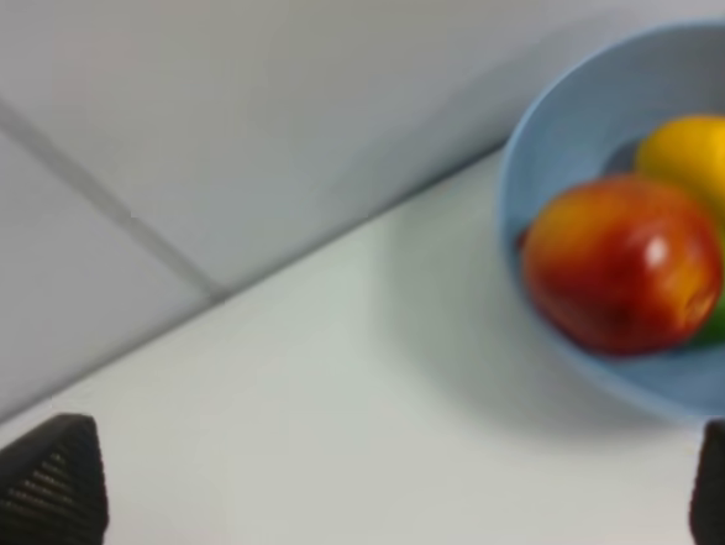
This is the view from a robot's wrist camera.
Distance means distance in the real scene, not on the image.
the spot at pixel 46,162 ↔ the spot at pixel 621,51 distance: 0.28m
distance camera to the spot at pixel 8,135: 0.30m
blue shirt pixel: Not visible
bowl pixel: 553,142
